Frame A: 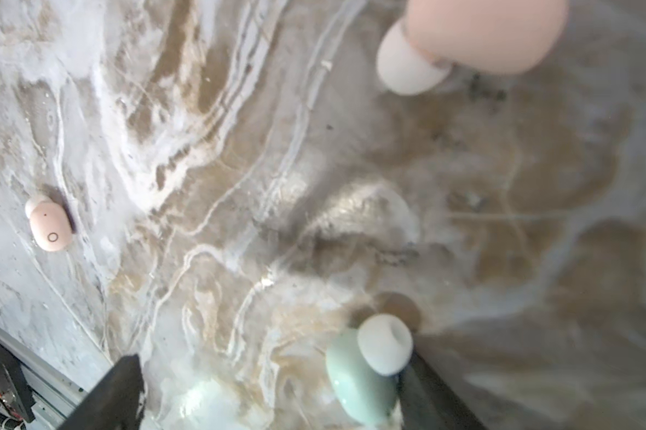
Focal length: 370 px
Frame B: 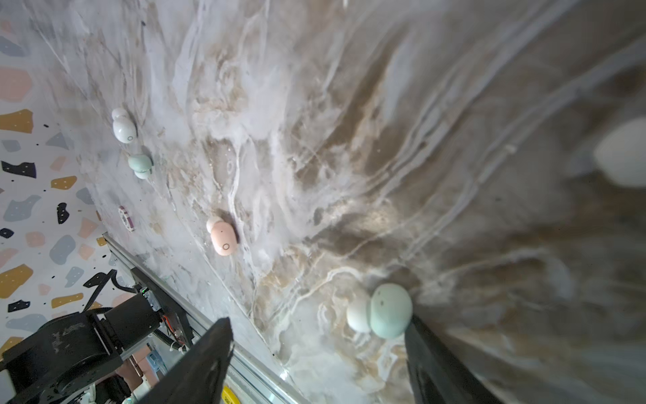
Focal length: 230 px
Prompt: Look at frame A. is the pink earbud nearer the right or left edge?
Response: right

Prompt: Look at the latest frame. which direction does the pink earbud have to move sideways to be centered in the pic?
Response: right

